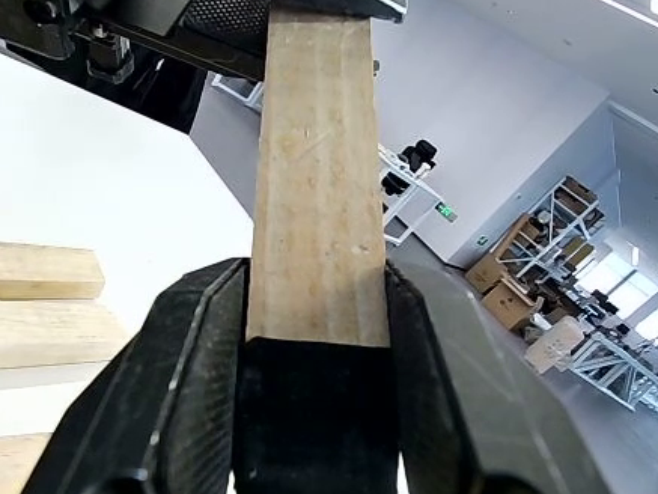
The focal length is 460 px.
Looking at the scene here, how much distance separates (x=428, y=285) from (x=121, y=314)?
320mm

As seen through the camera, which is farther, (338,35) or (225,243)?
(225,243)

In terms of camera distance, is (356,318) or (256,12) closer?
(356,318)

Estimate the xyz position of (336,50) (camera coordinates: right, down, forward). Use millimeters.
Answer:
(2, -51, 119)

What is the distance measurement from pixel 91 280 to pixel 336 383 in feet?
0.940

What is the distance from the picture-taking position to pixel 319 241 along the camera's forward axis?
95mm

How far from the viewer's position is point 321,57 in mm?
118

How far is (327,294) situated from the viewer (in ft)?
0.293

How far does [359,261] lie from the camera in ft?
0.308

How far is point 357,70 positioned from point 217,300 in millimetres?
74

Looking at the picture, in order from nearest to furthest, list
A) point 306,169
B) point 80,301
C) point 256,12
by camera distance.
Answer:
point 306,169 → point 256,12 → point 80,301

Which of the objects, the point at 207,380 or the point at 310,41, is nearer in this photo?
the point at 207,380

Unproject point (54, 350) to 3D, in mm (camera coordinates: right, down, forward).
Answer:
(-159, 60, 263)

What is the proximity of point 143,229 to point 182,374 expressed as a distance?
0.428 metres

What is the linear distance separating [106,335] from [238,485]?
24.1cm

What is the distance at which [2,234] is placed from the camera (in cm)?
32.6

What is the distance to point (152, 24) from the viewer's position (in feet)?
0.434

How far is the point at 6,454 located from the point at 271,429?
178 millimetres

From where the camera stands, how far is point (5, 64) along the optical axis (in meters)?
0.540

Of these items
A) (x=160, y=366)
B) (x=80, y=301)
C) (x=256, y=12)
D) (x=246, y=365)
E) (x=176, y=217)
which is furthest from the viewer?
(x=176, y=217)

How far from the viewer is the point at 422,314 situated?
70 mm

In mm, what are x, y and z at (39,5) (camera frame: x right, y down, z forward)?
(-69, -58, 108)

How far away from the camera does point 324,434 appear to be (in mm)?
81
